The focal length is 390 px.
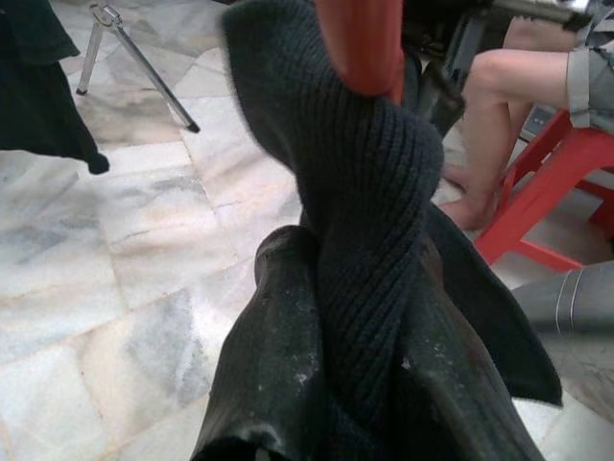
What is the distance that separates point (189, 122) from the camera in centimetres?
116.5

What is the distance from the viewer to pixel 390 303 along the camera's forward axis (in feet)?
0.19

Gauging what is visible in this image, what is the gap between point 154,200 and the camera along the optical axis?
101.9 cm

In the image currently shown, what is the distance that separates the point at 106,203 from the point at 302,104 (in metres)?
1.07

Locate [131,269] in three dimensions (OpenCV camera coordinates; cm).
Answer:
(-40.6, 8.1, 89.6)

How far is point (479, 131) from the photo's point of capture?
2.842 feet

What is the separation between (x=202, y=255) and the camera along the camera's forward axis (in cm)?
93.5

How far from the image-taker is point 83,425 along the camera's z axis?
0.70m

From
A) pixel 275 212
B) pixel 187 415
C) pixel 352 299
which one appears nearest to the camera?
pixel 352 299

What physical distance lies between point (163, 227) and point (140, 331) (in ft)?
0.90

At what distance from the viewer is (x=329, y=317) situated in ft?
0.20

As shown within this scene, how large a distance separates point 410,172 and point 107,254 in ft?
3.23

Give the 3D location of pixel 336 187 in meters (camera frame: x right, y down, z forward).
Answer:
(0.005, -0.008, 0.063)

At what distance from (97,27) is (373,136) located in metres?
1.24

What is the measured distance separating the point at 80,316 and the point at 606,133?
1102 mm

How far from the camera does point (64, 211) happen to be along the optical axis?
38.29 inches

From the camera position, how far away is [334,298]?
2.40 inches

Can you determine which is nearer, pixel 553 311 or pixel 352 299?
pixel 352 299

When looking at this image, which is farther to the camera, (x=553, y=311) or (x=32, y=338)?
(x=32, y=338)

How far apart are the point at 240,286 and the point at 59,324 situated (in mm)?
383

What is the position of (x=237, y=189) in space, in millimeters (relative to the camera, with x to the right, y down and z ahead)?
(-190, -125, 1067)

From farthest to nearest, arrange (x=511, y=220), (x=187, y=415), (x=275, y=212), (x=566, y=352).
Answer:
1. (x=275, y=212)
2. (x=511, y=220)
3. (x=187, y=415)
4. (x=566, y=352)

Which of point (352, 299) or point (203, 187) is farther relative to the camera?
point (203, 187)
